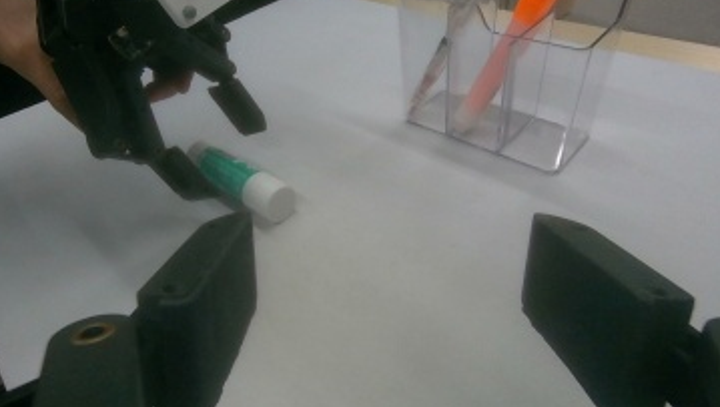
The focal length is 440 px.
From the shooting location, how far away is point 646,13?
199.0 centimetres

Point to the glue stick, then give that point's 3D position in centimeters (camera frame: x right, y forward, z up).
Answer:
(241, 181), at (-7.7, 28.2, 1.4)

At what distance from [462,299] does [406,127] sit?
0.542 feet

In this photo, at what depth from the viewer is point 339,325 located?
223mm

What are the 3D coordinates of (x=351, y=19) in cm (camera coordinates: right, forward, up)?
(-1.0, 52.7, 22.2)

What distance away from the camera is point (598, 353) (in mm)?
77

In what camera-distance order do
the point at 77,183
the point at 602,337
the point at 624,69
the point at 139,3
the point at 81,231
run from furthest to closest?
the point at 624,69 → the point at 77,183 → the point at 81,231 → the point at 139,3 → the point at 602,337

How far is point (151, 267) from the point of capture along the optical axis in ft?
0.871

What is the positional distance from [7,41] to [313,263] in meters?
0.201

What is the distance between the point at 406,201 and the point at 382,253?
0.046 metres

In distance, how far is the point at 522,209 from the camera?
0.884 feet

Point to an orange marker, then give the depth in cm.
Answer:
[512,39], 25.1 cm

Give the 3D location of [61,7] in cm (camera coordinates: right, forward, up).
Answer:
(-13.6, 19.5, 9.0)

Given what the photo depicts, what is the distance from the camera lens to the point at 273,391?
0.200 meters

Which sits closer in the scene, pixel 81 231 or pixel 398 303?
pixel 398 303

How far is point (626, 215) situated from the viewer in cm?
25.7

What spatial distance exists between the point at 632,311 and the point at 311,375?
0.536 feet

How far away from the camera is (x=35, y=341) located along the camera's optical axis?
0.234 metres

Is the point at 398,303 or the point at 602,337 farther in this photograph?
the point at 398,303
